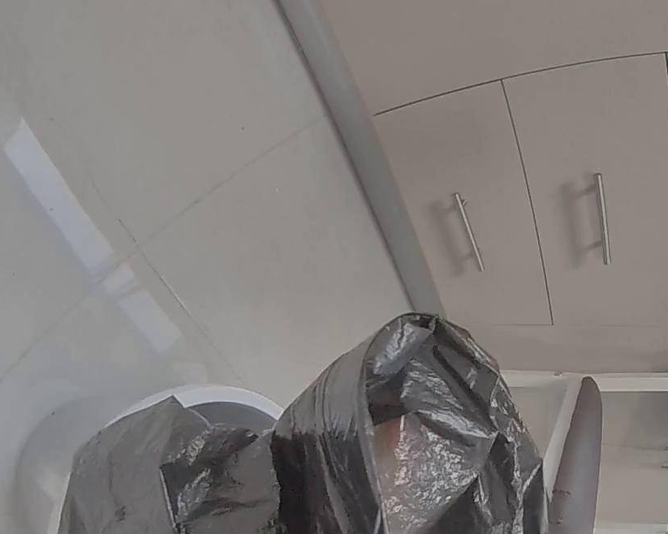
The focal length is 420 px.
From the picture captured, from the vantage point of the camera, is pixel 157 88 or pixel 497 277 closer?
pixel 157 88

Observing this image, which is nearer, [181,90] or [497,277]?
[181,90]

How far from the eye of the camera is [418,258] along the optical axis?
888 millimetres

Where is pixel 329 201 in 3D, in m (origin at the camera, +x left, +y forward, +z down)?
(0.009, 0.783, -0.119)

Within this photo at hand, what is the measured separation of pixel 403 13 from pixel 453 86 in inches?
5.00

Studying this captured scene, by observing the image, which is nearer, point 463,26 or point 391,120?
point 463,26

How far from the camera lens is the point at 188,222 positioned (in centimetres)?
55.4

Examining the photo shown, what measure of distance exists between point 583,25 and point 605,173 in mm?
208

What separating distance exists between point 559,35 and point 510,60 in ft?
0.24

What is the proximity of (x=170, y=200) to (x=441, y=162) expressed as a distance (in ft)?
1.36

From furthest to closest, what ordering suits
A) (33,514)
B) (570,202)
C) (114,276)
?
(570,202)
(114,276)
(33,514)

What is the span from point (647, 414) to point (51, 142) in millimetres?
1102

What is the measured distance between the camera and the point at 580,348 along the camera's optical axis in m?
0.73

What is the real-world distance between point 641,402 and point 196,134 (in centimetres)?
94.7

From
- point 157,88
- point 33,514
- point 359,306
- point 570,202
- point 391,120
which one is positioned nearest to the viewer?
point 33,514

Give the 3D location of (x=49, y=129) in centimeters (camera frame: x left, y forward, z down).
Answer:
(30.9, 42.4, -16.6)

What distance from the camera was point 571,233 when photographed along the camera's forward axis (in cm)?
62.8

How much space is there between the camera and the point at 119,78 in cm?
49.4

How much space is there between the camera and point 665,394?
0.66m

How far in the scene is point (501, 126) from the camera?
603 millimetres

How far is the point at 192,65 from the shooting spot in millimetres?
580

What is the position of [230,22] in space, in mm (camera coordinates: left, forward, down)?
(163, 638, -387)

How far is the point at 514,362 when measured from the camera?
0.84 meters
